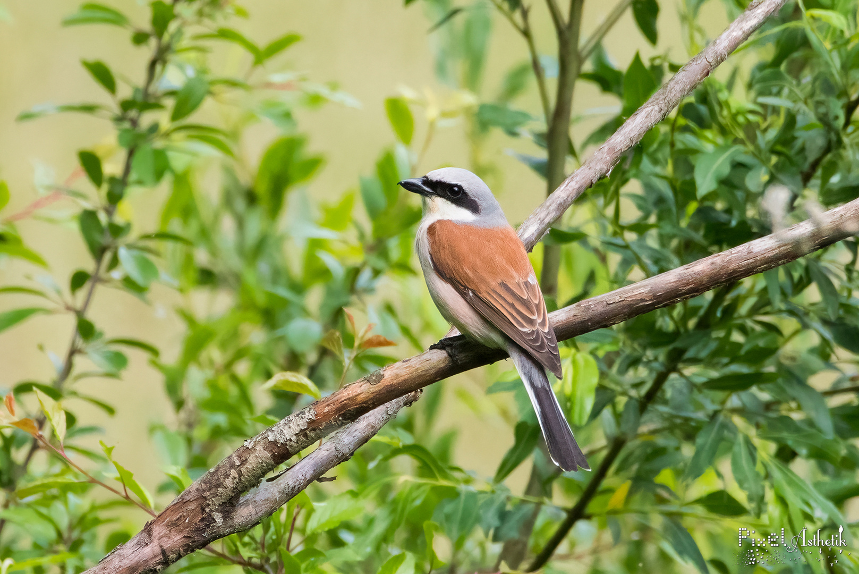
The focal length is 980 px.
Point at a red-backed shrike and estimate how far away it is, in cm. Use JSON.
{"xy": [492, 289], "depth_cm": 47.9}
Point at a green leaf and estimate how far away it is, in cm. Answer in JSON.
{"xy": [58, 110], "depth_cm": 51.1}
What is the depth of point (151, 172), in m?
0.499
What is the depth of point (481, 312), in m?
0.469
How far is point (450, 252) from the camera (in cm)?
50.6
